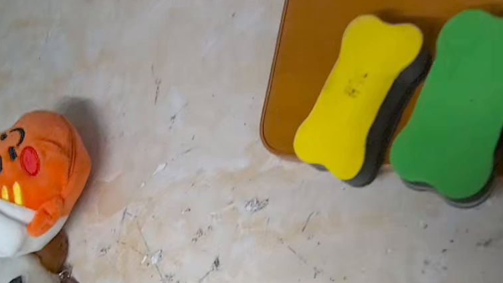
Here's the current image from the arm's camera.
the yellow eraser measured width = 0.036 m
